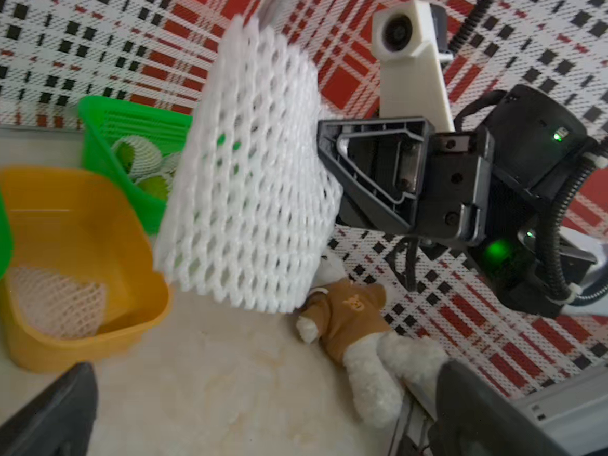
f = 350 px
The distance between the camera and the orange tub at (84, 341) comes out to 32.1 cm.
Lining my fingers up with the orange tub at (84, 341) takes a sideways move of 16.5 cm to the left.
